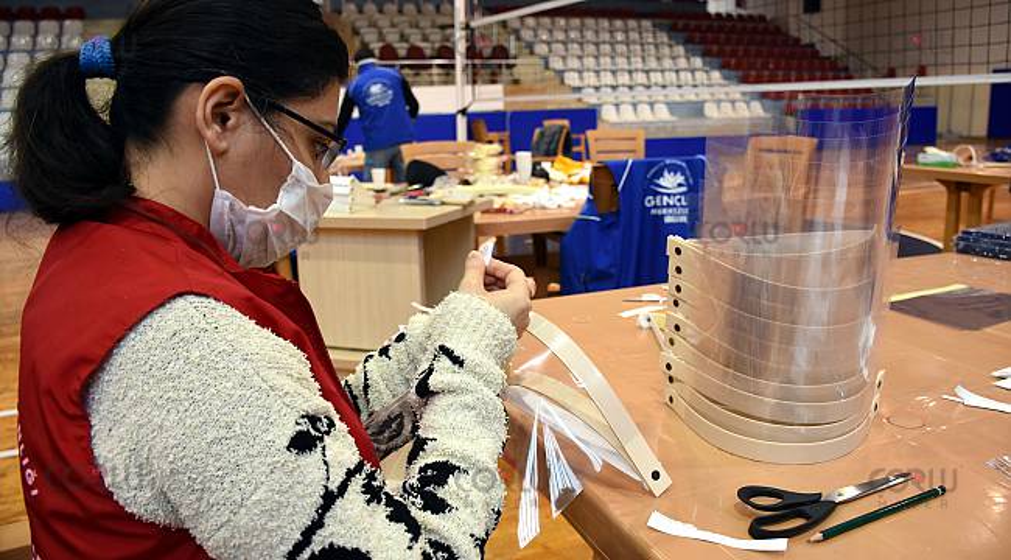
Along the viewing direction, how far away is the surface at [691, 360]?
Somewhere near 127.3 cm.
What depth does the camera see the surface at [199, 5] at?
The depth is 103.7 cm.
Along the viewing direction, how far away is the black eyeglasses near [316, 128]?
About 112.9 cm.
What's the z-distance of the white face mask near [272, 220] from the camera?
It's roughly 117.8 cm from the lens.
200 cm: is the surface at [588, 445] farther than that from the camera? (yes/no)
No
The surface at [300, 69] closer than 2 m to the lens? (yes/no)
Yes
